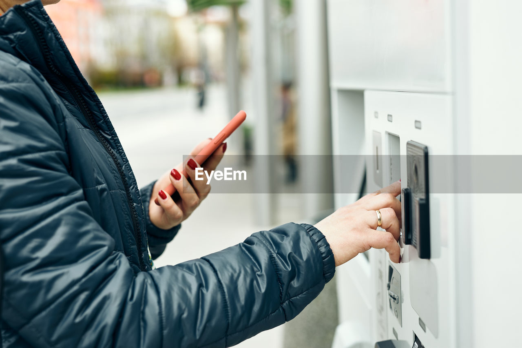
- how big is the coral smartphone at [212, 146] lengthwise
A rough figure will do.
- 6 inches
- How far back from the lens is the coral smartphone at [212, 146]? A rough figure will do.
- 38 inches
